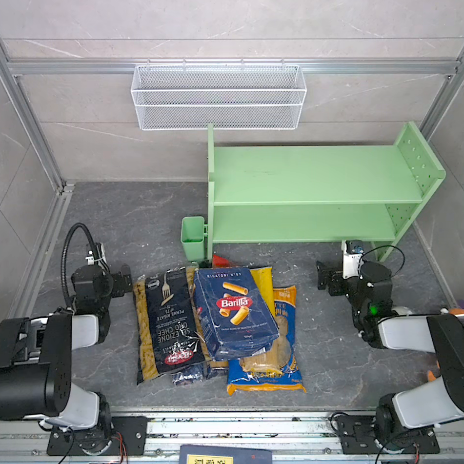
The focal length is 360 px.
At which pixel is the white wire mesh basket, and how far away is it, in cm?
(278, 103), 89.6 cm
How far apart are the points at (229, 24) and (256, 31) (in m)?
0.070
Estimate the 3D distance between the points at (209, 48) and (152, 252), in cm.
58.1
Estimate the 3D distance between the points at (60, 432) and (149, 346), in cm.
23.7
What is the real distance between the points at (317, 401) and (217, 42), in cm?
88.6
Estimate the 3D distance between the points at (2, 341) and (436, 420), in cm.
66.5
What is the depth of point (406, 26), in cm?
87.3
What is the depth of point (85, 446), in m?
0.687
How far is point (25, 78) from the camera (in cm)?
96.8
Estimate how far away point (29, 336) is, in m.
0.512
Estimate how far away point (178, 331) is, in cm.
80.9
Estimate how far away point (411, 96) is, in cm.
101.9
